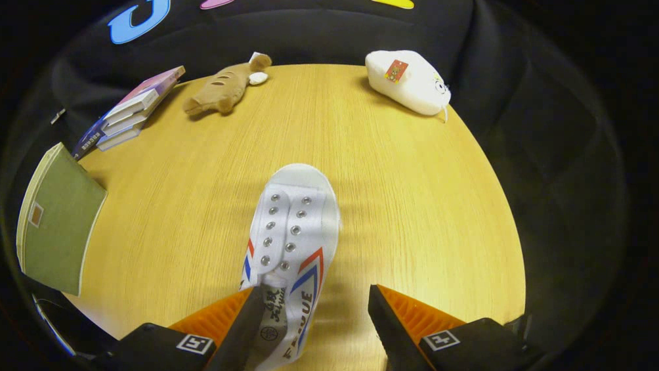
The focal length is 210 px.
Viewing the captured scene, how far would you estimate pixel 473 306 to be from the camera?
0.169 meters

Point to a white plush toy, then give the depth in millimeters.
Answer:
[410, 81], 322 millimeters

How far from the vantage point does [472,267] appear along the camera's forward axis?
20.0cm

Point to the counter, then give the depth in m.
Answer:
(416, 212), 0.248 m

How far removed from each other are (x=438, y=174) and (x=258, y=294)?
0.286 metres

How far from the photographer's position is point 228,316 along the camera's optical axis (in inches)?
3.45

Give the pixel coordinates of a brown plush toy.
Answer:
[227,87]

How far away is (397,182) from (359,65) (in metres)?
0.570

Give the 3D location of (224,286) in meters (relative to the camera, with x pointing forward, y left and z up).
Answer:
(0.183, 0.110, -0.120)

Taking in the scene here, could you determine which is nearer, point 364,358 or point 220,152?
point 364,358

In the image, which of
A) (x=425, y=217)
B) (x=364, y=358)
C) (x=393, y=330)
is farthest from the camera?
(x=425, y=217)

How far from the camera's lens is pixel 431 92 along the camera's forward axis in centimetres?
32.9

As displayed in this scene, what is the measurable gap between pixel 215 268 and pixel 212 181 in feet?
0.466

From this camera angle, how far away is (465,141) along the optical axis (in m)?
0.347

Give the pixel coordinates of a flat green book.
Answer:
(55, 218)

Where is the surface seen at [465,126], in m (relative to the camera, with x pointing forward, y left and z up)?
(0.382, -0.290, 0.153)

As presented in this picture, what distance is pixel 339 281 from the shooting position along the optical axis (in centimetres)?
19.5

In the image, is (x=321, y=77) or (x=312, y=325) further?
(x=321, y=77)

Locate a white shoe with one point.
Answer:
(291,238)

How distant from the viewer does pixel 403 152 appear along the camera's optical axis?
1.030ft

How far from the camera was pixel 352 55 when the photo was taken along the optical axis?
58.3 cm

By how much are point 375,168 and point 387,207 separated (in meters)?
0.069
